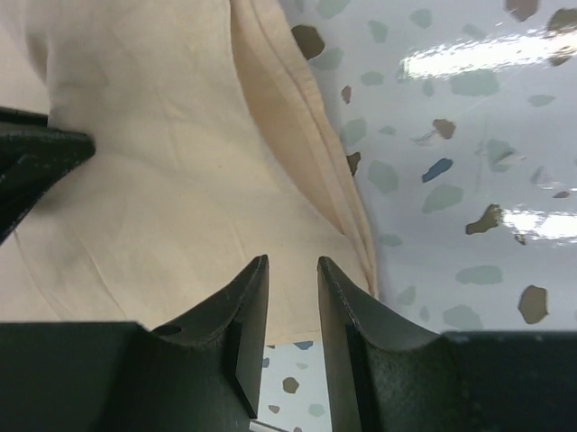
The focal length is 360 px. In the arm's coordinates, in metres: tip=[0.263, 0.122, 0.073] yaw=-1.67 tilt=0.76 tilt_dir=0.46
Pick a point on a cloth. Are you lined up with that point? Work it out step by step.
Cloth: pixel (145, 240)
Going straight down, the gripper lands at: (337, 232)
Error right in the image ≈ -0.083 m
Error up in the image ≈ 0.000 m
Image right, in the arm's axes = (cos(yaw), sin(yaw)) = (cos(-1.67), sin(-1.67)) = (-0.099, -0.995)
Image up, in the arm's axes = (-sin(yaw), cos(yaw)) = (0.995, -0.099)
Move = error right · image right + error up · image up = -0.083 · (-0.099, -0.995) + 0.000 · (0.995, -0.099) = (0.008, 0.083) m
Target = tip + move = (0.263, 0.122) + (0.008, 0.083) = (0.271, 0.205) m
Distance to move = √(0.008² + 0.083²) = 0.083 m
Lined up (within 0.02 m)? 0.083 ≥ 0.02, so no
